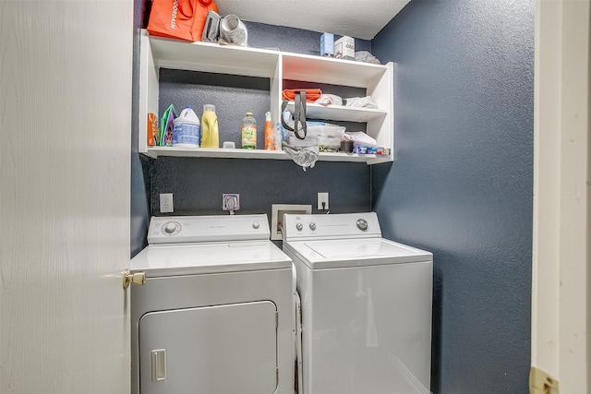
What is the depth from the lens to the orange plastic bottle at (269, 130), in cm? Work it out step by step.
Opposite edges: (269, 111), (269, 150)
Physical span across the line of sight ≈ 26.2 cm
Span in pixels = 150 − 111 = 39 px
Focal length ≈ 280 px
Depth = focal length × physical span / span in pixels = 280 × 26.2 / 39 = 188.1 cm
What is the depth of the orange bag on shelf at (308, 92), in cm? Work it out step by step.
Opposite edges: (282, 94), (321, 94)
Physical span across the line of sight ≈ 28.0 cm
Span in pixels = 321 − 282 = 39 px
Depth = focal length × physical span / span in pixels = 280 × 28.0 / 39 = 201.0 cm
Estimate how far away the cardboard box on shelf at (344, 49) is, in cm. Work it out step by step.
Opposite edges: (344, 35), (344, 59)
Physical span across the line of sight ≈ 16.2 cm
Span in pixels = 59 − 35 = 24 px
Depth = focal length × physical span / span in pixels = 280 × 16.2 / 24 = 189.0 cm
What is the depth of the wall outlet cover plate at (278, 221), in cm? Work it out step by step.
Opposite edges: (271, 213), (311, 213)
Physical span across the line of sight ≈ 30.2 cm
Span in pixels = 311 − 271 = 40 px
Depth = focal length × physical span / span in pixels = 280 × 30.2 / 40 = 211.4 cm
